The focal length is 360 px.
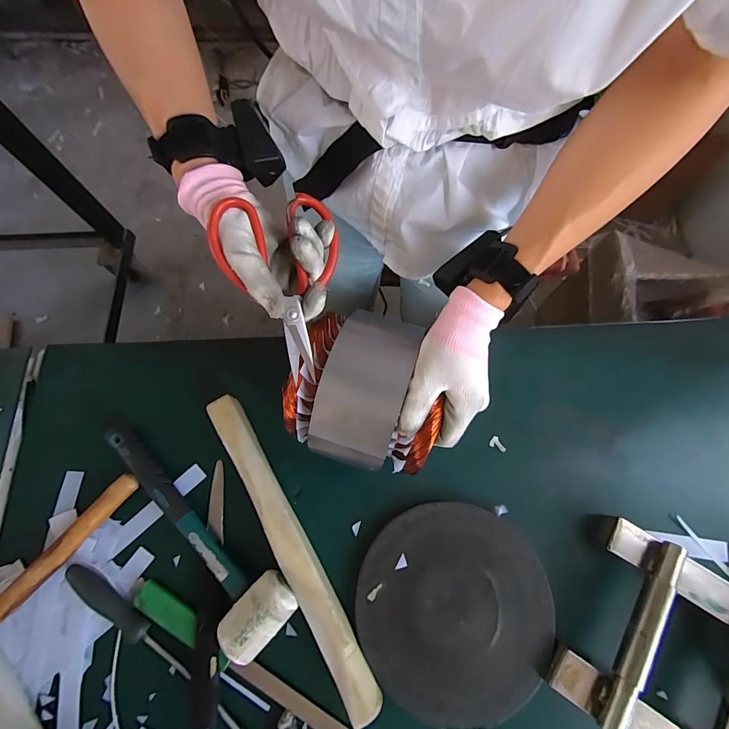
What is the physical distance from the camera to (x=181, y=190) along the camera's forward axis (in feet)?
0.988

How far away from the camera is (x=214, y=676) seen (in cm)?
34.3

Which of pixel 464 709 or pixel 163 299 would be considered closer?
pixel 464 709

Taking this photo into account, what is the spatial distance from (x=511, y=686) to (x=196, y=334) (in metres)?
1.246

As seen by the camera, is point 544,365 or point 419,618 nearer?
point 419,618

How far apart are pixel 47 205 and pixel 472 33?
1909 mm

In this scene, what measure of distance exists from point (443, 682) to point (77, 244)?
172.1cm

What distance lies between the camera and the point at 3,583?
14.29 inches

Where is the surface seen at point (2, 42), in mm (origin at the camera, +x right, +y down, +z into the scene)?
(-1668, -1481, 1668)

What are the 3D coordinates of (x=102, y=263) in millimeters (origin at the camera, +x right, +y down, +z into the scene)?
(-840, -325, 1164)

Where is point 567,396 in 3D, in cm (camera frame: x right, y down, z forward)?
(24.8, 4.0, 44.3)

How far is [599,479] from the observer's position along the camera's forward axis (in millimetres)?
420

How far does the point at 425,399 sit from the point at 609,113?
0.795 ft

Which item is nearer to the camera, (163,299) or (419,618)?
(419,618)

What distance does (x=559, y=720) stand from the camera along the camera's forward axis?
0.344 metres

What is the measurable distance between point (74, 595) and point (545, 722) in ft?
1.585

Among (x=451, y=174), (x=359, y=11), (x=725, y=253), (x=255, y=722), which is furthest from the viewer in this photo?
(x=725, y=253)

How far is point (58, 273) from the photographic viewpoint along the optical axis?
132.5cm

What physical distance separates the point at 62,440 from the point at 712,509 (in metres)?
0.754

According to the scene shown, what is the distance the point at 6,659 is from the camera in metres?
0.355

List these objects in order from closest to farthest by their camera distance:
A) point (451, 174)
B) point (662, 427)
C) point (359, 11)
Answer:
point (359, 11), point (451, 174), point (662, 427)

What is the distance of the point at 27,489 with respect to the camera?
412 mm

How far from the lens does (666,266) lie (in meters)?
0.916
